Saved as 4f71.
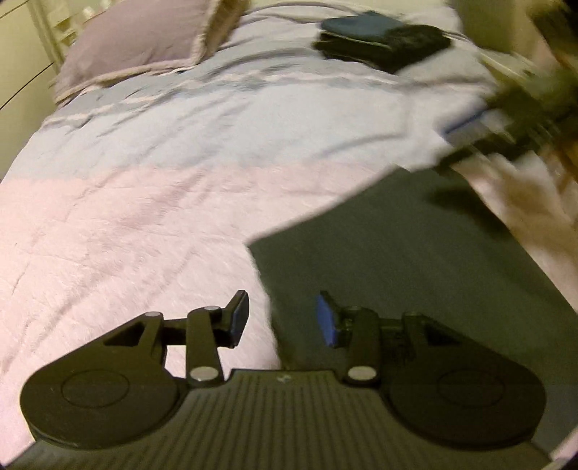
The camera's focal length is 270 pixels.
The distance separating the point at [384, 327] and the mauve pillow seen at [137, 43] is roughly 92cm.
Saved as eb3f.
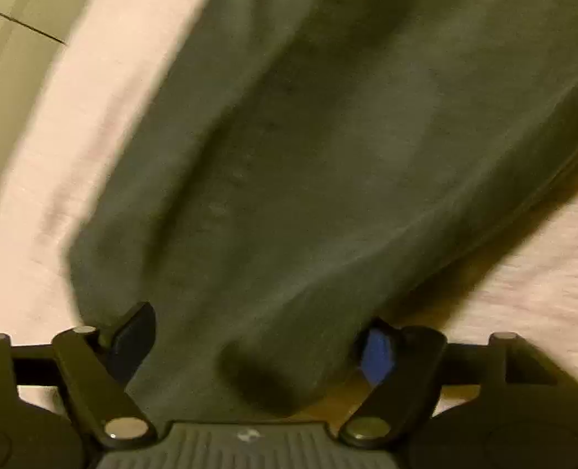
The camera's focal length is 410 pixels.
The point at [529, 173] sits 10cm from the camera.
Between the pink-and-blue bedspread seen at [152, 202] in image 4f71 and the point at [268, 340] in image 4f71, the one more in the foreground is the point at [268, 340] in image 4f71.
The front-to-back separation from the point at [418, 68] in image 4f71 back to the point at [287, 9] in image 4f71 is 21cm.
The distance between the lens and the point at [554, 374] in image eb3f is 7cm.
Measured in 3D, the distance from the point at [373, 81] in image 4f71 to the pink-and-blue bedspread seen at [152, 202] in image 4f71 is 41cm.
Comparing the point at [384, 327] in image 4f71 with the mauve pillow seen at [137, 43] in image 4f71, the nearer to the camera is the point at [384, 327] in image 4f71.
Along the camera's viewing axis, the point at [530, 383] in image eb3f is 7cm out.
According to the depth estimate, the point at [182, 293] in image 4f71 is 24cm from the camera.
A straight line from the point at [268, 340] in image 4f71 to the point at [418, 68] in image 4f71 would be 55cm long.
